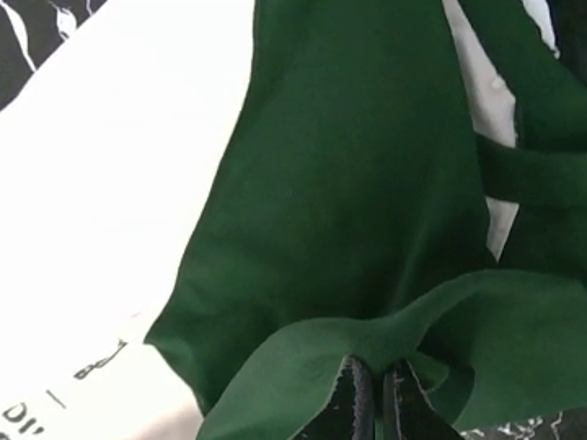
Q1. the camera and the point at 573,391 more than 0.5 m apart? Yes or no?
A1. No

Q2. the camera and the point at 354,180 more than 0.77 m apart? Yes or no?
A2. No

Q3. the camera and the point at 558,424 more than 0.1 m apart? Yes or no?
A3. Yes

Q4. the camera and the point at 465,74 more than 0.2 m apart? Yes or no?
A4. Yes

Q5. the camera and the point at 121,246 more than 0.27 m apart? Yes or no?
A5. Yes

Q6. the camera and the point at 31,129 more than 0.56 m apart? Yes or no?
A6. No

